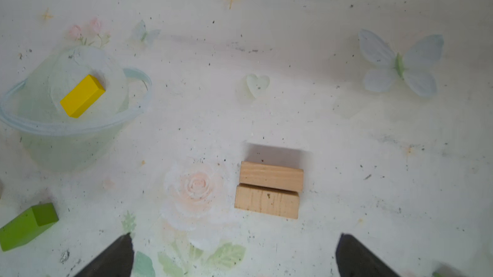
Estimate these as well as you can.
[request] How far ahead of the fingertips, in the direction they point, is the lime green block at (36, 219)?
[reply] 0.141 metres in the pointing direction.
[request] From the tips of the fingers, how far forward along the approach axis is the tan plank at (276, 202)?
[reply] Approx. 0.119 metres.
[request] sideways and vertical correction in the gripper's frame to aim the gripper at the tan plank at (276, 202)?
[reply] Move the gripper 0.051 metres right and 0.097 metres down.
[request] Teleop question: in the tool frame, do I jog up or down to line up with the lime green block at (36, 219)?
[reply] Move the gripper down.
